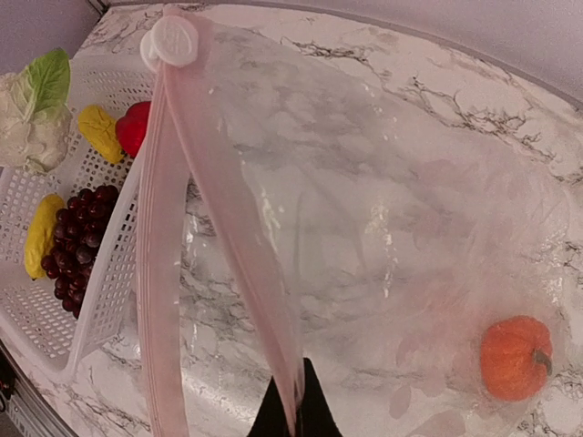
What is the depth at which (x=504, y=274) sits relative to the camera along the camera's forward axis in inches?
10.18

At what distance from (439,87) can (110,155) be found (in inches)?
16.06

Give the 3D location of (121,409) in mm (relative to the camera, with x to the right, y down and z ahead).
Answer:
(-206, 246, 310)

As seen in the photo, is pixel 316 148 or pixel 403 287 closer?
pixel 403 287

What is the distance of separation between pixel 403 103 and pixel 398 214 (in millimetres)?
129

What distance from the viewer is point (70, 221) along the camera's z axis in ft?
1.048

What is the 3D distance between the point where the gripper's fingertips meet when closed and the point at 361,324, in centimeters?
20.8

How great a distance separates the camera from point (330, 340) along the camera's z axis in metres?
0.284

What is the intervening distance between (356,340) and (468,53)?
1.213 ft

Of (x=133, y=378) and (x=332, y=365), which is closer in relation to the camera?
(x=332, y=365)

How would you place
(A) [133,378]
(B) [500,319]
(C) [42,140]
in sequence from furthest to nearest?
(A) [133,378], (B) [500,319], (C) [42,140]

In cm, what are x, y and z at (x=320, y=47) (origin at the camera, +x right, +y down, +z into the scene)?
(4.6, -21.5, 36.2)

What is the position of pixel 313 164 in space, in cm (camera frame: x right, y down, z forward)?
(3.1, -5.4, 32.7)

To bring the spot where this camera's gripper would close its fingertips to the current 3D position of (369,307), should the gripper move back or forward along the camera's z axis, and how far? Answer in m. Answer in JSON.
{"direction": "forward", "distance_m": 0.190}

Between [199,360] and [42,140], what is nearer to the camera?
[42,140]

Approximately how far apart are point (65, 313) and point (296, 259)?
31.1 cm

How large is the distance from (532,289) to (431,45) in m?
0.312

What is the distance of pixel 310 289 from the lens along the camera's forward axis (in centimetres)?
29.9

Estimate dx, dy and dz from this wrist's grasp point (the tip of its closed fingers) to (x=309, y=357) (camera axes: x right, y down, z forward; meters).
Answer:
(0.023, 0.085, 0.190)

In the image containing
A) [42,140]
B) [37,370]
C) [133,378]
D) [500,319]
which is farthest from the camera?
[37,370]

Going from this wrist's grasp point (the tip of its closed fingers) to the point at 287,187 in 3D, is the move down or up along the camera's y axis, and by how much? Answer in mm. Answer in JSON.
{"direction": "up", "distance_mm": 82}

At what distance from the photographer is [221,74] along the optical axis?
38.3cm

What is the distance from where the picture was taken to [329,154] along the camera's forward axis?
12.84 inches

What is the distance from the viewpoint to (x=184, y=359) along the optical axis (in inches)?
12.18

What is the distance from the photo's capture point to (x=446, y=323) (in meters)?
0.263

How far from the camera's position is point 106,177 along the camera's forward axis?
387mm

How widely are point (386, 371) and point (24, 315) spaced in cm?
42.2
